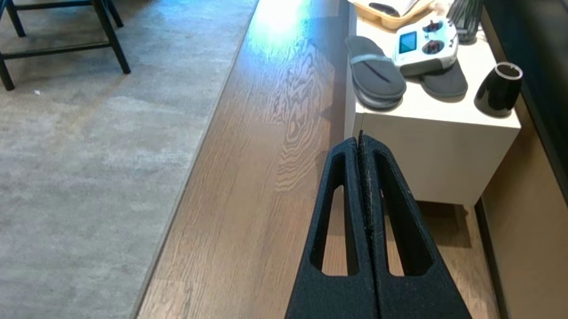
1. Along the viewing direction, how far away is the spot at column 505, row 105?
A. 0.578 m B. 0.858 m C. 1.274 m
B
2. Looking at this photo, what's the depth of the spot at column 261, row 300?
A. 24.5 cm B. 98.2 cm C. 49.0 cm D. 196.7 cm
B
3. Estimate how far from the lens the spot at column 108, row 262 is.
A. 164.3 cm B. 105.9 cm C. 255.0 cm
B
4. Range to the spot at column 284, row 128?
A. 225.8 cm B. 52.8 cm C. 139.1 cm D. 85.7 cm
C
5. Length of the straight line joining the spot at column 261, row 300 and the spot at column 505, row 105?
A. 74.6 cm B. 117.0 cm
A
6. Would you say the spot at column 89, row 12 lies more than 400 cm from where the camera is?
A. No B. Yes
A
